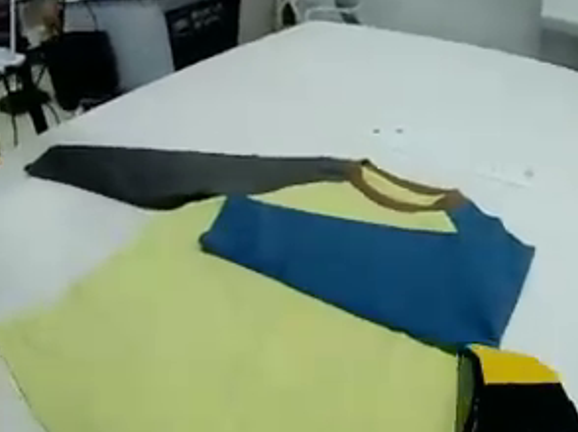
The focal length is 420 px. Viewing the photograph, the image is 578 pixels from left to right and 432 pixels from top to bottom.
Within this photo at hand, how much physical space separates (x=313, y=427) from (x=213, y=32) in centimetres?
241.0

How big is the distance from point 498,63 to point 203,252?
2.696 feet

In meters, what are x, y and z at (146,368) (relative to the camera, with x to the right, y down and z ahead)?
(-0.103, 0.120, 0.290)

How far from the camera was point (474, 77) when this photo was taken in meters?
0.76

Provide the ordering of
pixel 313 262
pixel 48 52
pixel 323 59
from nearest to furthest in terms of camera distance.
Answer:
pixel 313 262, pixel 323 59, pixel 48 52

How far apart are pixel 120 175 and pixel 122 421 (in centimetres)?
33.3

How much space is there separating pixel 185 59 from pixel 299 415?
229.6 centimetres

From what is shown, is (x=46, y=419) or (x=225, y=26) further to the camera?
(x=225, y=26)

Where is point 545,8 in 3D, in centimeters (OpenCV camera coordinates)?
(125.6, -88.0, 149.4)

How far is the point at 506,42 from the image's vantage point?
7.192 ft

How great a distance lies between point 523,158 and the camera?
513 millimetres

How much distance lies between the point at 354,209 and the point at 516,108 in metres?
0.43

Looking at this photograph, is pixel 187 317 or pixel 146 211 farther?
pixel 146 211

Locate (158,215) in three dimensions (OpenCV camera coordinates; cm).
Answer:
(-14.3, 0.1, 44.2)

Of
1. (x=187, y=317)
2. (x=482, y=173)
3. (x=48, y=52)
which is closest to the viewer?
(x=187, y=317)

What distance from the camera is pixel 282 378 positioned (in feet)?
0.94

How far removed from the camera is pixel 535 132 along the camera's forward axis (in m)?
0.57

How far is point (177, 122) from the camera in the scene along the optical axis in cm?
62.7

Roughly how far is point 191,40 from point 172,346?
2.23m

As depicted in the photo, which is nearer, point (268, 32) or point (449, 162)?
point (449, 162)

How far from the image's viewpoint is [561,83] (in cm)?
74.7

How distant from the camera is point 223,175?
1.610 feet

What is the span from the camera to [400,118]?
615 mm
